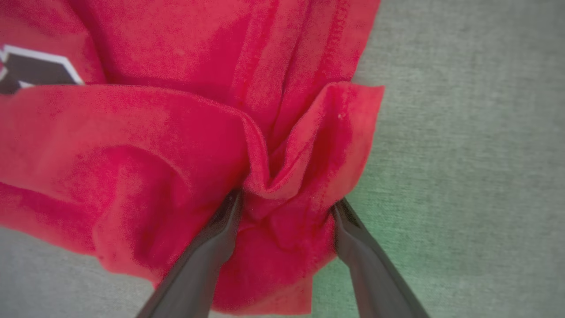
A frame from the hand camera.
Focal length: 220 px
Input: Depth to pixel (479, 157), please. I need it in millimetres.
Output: 91 mm.
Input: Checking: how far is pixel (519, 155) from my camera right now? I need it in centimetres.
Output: 8.9 cm.
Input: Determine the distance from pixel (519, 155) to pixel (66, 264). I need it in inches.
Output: 9.3 in.
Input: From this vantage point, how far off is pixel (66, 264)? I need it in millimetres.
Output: 119 mm.
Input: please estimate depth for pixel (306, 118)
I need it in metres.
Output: 0.082 m.
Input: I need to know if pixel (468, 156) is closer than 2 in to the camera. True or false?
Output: False.
